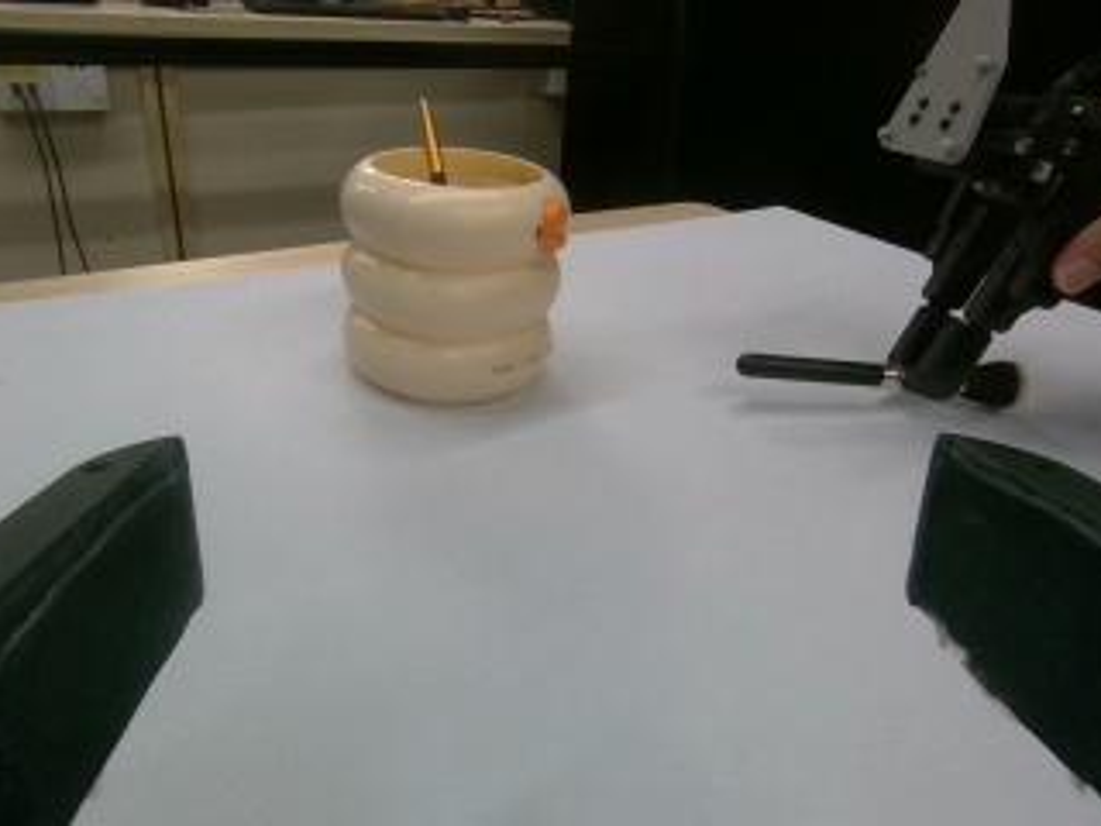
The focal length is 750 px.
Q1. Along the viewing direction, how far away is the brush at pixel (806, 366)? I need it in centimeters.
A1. I'd estimate 36.0 centimeters.

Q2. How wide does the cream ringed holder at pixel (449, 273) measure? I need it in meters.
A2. The cream ringed holder at pixel (449, 273): about 0.095 meters.

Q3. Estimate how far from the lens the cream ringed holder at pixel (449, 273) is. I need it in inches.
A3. 12.2 inches from the camera.

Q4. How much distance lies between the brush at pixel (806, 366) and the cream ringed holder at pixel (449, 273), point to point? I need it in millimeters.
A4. Best guess: 182 millimeters.

